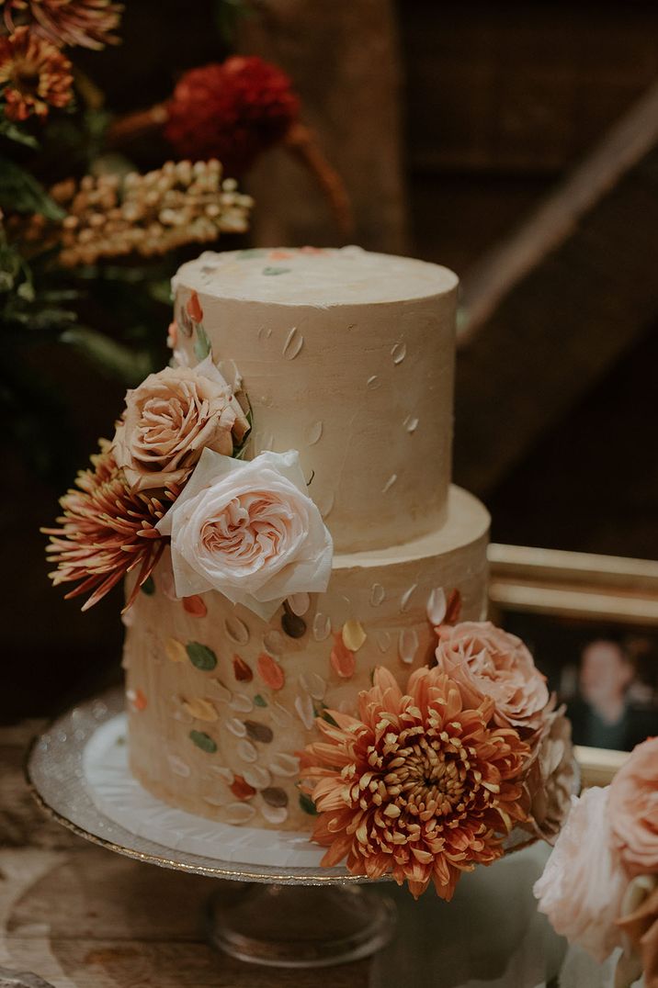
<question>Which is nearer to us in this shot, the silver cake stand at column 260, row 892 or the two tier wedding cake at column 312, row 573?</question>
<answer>The two tier wedding cake</answer>
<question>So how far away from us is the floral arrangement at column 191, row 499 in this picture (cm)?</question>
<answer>76.8 cm</answer>
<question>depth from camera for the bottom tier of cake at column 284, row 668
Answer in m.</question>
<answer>0.810 m</answer>
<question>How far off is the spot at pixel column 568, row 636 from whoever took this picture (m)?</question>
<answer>1.062 m</answer>
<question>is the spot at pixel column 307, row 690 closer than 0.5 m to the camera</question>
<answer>No</answer>
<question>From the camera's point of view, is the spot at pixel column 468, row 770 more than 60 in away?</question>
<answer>No</answer>
